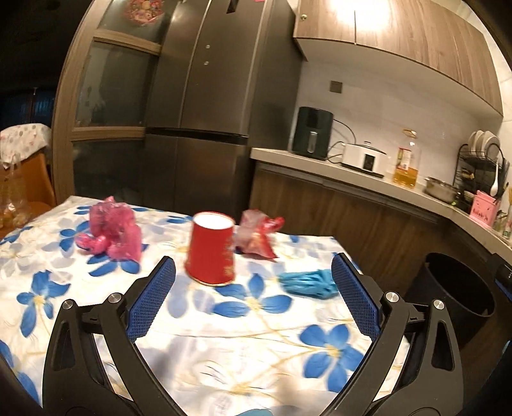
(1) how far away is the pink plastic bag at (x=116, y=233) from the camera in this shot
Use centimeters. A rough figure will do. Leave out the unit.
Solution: 23
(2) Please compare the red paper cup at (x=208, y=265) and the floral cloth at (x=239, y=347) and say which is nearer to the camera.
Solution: floral cloth
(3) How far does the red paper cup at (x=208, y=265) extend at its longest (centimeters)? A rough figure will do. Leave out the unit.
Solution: 10
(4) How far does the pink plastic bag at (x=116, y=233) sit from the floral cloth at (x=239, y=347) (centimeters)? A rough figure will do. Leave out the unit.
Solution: 23
